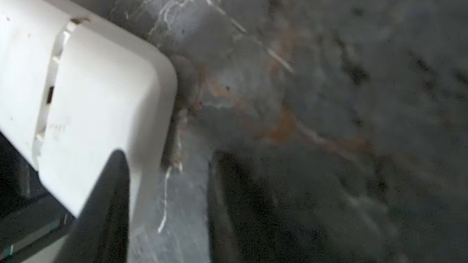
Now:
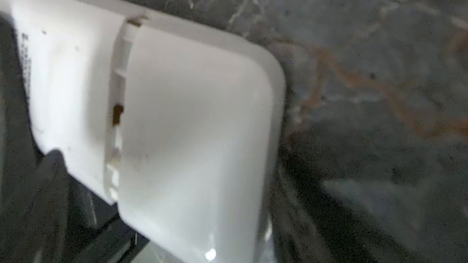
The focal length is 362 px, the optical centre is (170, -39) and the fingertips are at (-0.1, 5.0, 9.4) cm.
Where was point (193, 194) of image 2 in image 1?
[98, 168]
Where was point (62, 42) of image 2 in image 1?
[19, 29]
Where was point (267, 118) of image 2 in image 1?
[154, 111]
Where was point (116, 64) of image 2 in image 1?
[54, 53]
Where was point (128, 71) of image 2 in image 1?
[62, 59]
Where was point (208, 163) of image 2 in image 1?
[109, 144]
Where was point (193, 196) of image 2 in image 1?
[98, 170]
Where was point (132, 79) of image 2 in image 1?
[63, 66]
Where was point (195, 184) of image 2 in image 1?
[99, 160]
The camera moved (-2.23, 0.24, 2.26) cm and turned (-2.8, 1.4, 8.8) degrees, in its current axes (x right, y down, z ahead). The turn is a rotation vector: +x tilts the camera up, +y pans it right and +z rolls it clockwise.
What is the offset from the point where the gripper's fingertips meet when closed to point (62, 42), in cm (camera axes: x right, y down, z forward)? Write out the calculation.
Same point in image 1: (19, 29)
Lens distortion: small
Without the rotation = (19, 29) rotated by (2.8, -1.4, -8.8) degrees = (21, 34)
Parallax in x = 21 − 62 = -41 px
Pixels from centre = 21 − 170 = -149 px
Depth = (focal length × move right − pixels from centre × move ahead) ÷ parallax = (362 × (-2.23) − (-149) × 2.26) ÷ (-41) = (-807.26 − (-336.74)) ÷ (-41) = -470.52 ÷ (-41) = 11.5 cm
Right of the camera ≈ -3.4 cm
Down from the camera ≈ 2.4 cm
Offset = (right, down, depth) − fingertips = (-3.4, 2.4, 11.5) − (-0.1, 5.0, 9.4) = (-3.3, -2.6, 2.1) cm
Between the fingers? no
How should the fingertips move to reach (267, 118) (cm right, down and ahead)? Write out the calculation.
Same point in image 1: (154, 111)
Lens distortion: small
Without the rotation = (154, 111) rotated by (2.8, -1.4, -8.8) degrees = (167, 92)
Parallax in x = 167 − 267 = -100 px
Pixels from centre = 167 − 170 = -3 px
Depth = (focal length × move right − pixels from centre × move ahead) ÷ parallax = (362 × (-2.23) − (-3) × 2.26) ÷ (-100) = (-807.26 − (-6.78)) ÷ (-100) = -800.48 ÷ (-100) = 8.0 cm
Right of the camera ≈ 2.2 cm
Down from the camera ≈ 3.3 cm
Offset = (right, down, depth) − fingertips = (2.2, 3.3, 8.0) − (-0.1, 5.0, 9.4) = (2.3, -1.7, -1.4) cm
Between the fingers? no
